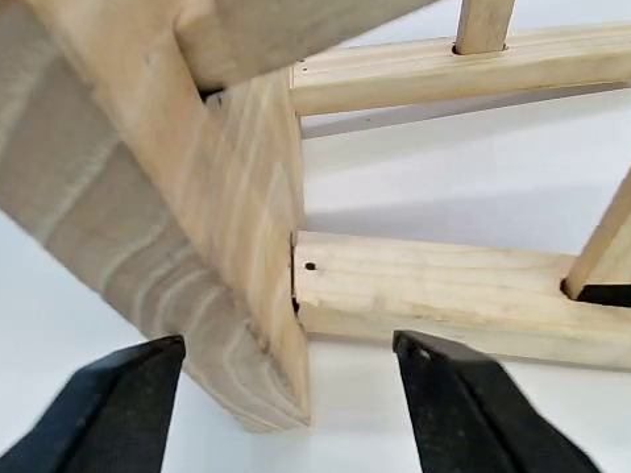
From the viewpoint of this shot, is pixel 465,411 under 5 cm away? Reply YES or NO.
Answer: NO.
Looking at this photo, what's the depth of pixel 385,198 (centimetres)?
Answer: 20.4 cm.
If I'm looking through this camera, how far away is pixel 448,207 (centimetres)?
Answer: 19.3 cm.
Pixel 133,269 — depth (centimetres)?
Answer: 8.1 cm.
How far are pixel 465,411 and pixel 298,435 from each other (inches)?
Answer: 3.3 in.
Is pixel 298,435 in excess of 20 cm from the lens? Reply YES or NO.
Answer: NO.
